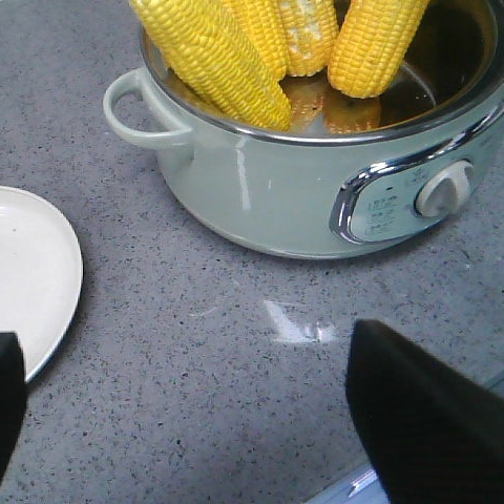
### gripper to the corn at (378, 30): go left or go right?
Pretty sure it's right.

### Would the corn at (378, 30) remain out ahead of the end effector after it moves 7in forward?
Yes.

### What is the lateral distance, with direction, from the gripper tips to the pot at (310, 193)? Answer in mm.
From here, 75mm right.

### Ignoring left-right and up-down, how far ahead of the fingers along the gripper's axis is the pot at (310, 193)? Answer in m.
The pot at (310, 193) is 0.186m ahead.

